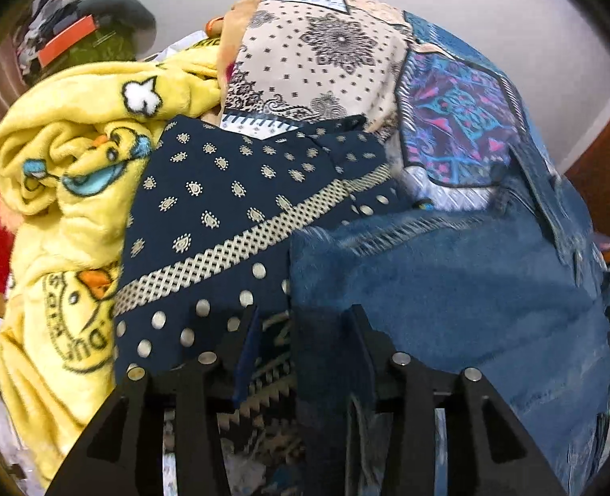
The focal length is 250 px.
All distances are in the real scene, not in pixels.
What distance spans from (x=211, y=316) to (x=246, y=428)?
0.07 m

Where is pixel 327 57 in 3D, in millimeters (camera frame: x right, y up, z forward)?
(27, 227, 229)

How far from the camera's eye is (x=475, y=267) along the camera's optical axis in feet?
0.42

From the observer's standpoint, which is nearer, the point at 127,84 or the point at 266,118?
the point at 127,84

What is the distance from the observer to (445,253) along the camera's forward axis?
0.14 m

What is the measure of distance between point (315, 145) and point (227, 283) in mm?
141

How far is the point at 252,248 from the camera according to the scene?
143 millimetres

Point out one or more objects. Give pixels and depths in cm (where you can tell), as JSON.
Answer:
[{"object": "navy patterned cloth", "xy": [223, 200], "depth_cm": 14.6}, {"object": "yellow duck-print fleece", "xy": [64, 183]}, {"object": "beige patchwork panel", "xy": [316, 67], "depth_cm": 22.9}]

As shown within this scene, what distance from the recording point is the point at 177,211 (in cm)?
13.1

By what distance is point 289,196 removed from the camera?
165mm

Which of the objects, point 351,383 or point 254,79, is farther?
point 254,79

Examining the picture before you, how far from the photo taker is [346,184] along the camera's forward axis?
0.604 feet

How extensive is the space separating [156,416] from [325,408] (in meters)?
0.08

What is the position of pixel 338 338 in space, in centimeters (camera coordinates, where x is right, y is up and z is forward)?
(1.6, -4.4, 11.3)

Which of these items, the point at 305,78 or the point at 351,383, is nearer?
the point at 351,383

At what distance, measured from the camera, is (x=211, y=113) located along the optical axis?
0.22 meters

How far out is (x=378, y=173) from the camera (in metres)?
0.20
